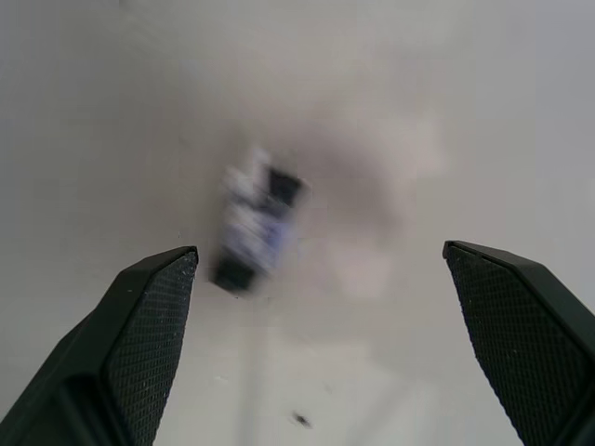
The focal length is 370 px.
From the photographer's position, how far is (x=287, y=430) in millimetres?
135

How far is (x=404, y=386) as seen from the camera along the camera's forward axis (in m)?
0.136

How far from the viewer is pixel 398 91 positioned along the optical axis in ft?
0.413

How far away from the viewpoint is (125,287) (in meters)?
0.071

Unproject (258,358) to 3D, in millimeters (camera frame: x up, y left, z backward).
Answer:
(-48, 12, -129)

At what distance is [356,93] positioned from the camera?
0.406ft

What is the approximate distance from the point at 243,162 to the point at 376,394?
0.098 metres

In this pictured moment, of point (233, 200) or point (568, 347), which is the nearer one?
point (568, 347)

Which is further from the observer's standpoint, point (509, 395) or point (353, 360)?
point (353, 360)

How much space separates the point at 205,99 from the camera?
0.117 metres

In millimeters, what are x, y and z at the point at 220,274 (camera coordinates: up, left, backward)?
(-17, 24, -120)

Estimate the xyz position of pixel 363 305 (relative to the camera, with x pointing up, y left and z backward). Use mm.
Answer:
(-30, -25, -131)

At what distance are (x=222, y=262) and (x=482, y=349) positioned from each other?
0.254 feet

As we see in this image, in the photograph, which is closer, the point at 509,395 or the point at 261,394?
the point at 509,395

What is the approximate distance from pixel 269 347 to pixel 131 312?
0.240 ft

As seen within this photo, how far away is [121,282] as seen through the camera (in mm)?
72

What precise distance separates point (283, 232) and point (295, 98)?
44mm

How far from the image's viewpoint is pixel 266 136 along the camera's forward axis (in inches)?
4.68

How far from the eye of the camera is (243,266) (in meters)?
0.122

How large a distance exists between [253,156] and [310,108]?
0.025 metres

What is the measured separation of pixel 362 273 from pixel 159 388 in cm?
7.6
